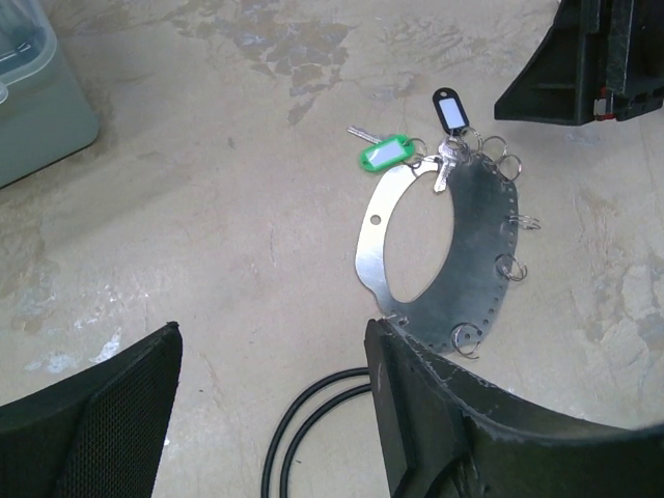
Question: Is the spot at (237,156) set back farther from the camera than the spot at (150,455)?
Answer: yep

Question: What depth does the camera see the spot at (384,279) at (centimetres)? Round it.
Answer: 35 centimetres

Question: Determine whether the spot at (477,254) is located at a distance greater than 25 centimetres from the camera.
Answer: yep

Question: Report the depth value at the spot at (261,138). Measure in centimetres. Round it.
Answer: 38 centimetres

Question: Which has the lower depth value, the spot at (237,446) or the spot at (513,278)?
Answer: the spot at (237,446)

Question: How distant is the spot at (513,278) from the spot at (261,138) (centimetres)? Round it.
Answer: 23 centimetres

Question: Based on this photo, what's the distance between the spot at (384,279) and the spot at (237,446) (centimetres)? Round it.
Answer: 16 centimetres

